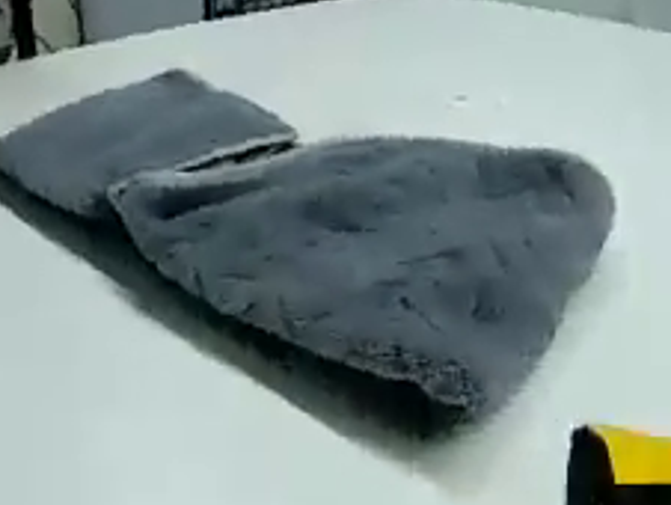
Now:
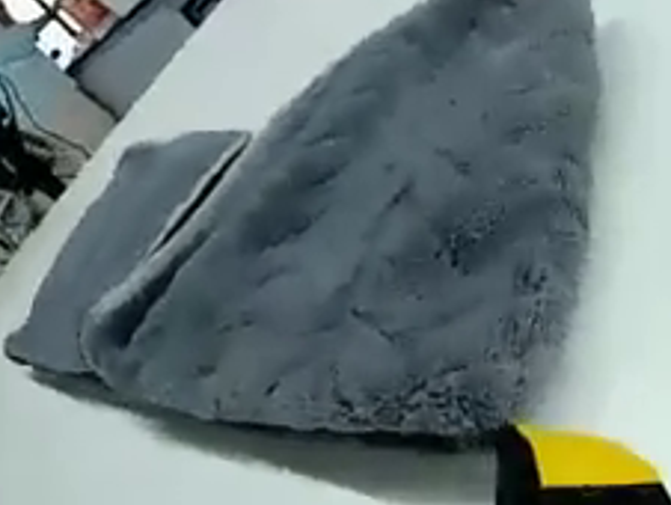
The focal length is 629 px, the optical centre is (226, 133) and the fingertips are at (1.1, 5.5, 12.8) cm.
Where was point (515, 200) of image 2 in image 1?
[527, 304]
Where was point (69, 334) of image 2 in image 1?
[89, 177]
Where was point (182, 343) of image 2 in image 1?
[226, 247]
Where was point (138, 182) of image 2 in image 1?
[182, 103]
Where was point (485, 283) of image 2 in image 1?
[490, 335]
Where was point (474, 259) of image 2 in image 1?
[489, 319]
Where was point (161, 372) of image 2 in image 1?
[200, 257]
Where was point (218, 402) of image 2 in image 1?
[252, 305]
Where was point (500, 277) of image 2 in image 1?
[499, 336]
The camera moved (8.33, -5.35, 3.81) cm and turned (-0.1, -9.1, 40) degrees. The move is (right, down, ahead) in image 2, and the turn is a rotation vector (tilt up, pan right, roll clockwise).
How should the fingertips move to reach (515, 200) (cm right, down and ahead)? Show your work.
Same point in image 1: (527, 304)
Lens distortion: too large to triangulate
Estimated depth ≈ 14.6 cm
Right of the camera ≈ 7.3 cm
Down from the camera ≈ 1.7 cm
Offset = (right, down, depth) - fingertips = (7.3, 1.7, 14.6) - (1.1, 5.5, 12.8) = (6.2, -3.8, 1.8) cm
Between the fingers? no
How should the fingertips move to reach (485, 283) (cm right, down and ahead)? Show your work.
Same point in image 1: (490, 335)
Lens distortion: too large to triangulate
Estimated depth ≈ 13.7 cm
Right of the camera ≈ 6.1 cm
Down from the camera ≈ 3.6 cm
Offset = (right, down, depth) - fingertips = (6.1, 3.6, 13.7) - (1.1, 5.5, 12.8) = (5.0, -1.9, 0.9) cm
Between the fingers? no
